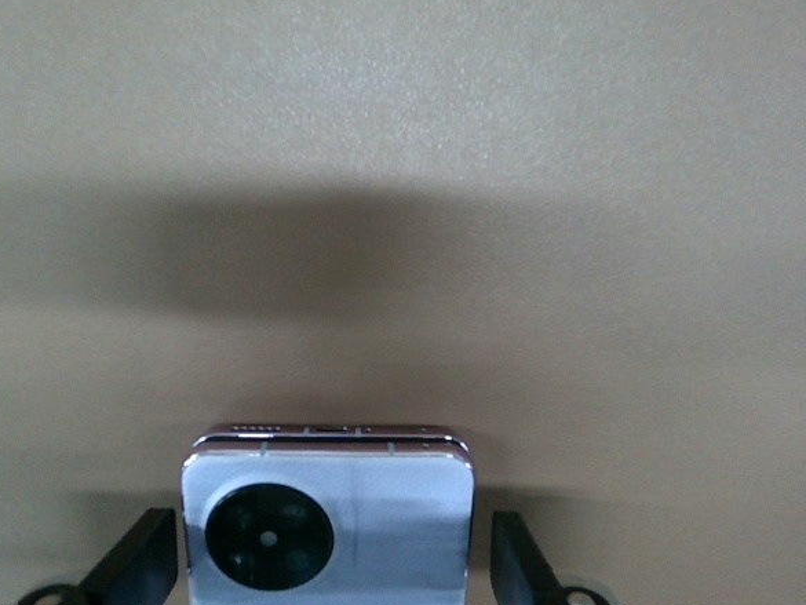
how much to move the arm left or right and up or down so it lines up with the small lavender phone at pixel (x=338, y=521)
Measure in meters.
right by 0.002; up by 0.014
